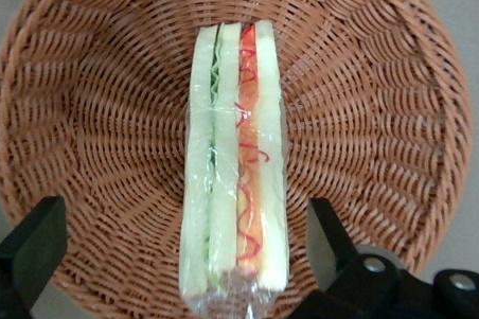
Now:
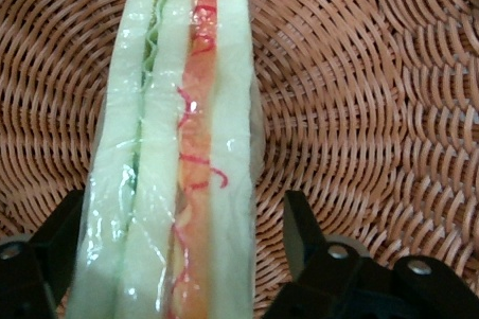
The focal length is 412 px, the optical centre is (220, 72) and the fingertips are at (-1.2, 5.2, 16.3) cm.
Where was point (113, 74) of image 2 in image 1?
[193, 95]
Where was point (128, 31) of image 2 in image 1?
[199, 66]
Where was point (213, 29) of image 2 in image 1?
[254, 65]
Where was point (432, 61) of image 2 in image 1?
[395, 85]
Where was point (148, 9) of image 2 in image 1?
[211, 51]
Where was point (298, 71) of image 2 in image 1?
[306, 91]
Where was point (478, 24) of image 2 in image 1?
[420, 63]
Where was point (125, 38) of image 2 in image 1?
[197, 71]
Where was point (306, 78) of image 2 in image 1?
[311, 96]
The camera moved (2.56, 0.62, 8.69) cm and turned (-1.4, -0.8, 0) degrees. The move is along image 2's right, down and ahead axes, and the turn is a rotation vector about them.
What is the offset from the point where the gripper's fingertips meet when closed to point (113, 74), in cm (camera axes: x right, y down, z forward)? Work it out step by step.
Match in image 1: (193, 95)
Lens distortion: small
With the camera's turn undone = (193, 95) rotated by (1.4, 0.8, 0) degrees = (199, 85)
Disparity in x = 199 - 113 = 86 px
Pixels from centre = 199 - 220 = -21 px
Depth = (focal length × move right - pixels from centre × move ahead) / disparity = (412 × 2.56 - (-21) × 8.69) / 86 = (1054.72 - (-182.49)) / 86 = 1237.21 / 86 = 14.4 cm
Right of the camera = (x - centre x) × depth / focal length = (113 - 220) × 14.4 / 412 = -3.7 cm
Down from the camera = (y - centre y) × depth / focal length = (74 - 72) × 14.4 / 412 = 0.1 cm
Offset = (right, down, depth) - fingertips = (-3.7, 0.1, 14.4) - (-1.2, 5.2, 16.3) = (-2.5, -5.1, -1.9) cm
Between the fingers? no
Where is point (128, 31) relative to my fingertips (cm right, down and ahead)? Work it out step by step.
Match in image 1: (199, 66)
Lens distortion: small
With the camera's turn undone = (199, 66) rotated by (1.4, 0.8, 0) degrees = (205, 56)
Disparity in x = 205 - 128 = 77 px
Pixels from centre = 205 - 220 = -15 px
Depth = (focal length × move right - pixels from centre × move ahead) / disparity = (412 × 2.56 - (-15) × 8.69) / 77 = (1054.72 - (-130.35)) / 77 = 1185.07 / 77 = 15.4 cm
Right of the camera = (x - centre x) × depth / focal length = (128 - 220) × 15.4 / 412 = -3.4 cm
Down from the camera = (y - centre y) × depth / focal length = (31 - 72) × 15.4 / 412 = -1.5 cm
Offset = (right, down, depth) - fingertips = (-3.4, -1.5, 15.4) - (-1.2, 5.2, 16.3) = (-2.2, -6.7, -0.9) cm
Between the fingers? no
